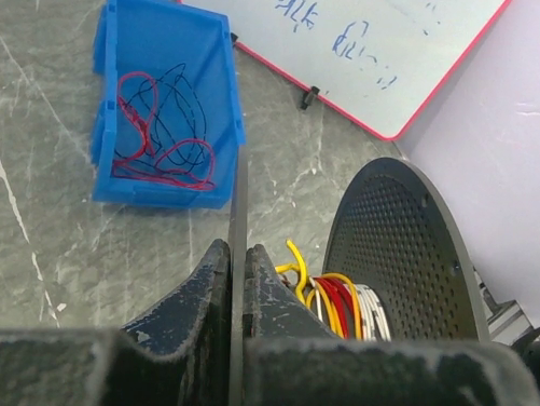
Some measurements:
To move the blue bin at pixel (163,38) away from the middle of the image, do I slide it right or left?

left

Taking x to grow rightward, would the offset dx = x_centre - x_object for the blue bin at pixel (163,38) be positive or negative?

positive

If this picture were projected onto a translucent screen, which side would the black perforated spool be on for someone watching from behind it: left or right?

left

